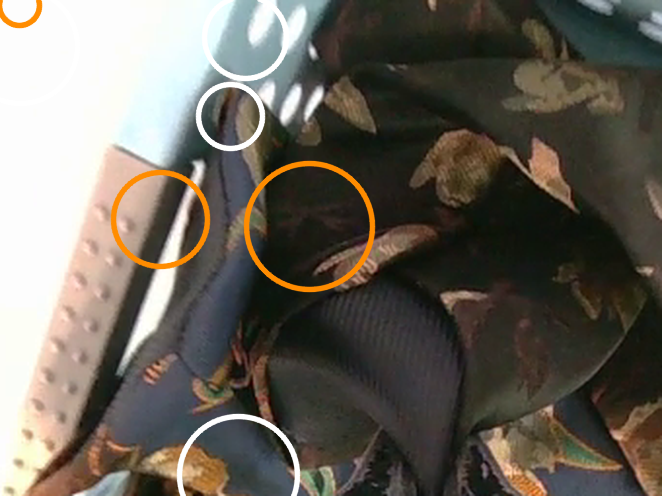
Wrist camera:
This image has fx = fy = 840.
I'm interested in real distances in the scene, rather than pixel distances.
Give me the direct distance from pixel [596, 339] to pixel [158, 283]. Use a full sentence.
The vector from pixel [596, 339] to pixel [158, 283] has a length of 8 centimeters.
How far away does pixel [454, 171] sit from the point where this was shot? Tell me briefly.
Pixel [454, 171] has a depth from the camera of 16 centimeters.
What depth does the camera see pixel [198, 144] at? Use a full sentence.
From where the picture was taken, pixel [198, 144] is about 14 centimeters away.
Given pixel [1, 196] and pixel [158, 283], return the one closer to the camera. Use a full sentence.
Of pixel [1, 196] and pixel [158, 283], the lower depth value goes to pixel [158, 283].
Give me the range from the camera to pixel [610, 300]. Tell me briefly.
Pixel [610, 300] sits 15 centimeters from the camera.
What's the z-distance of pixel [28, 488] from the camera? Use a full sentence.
Relative to the camera, pixel [28, 488] sits at a depth of 16 centimeters.
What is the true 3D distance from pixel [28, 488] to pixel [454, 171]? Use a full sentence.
The vector from pixel [28, 488] to pixel [454, 171] has a length of 10 centimeters.
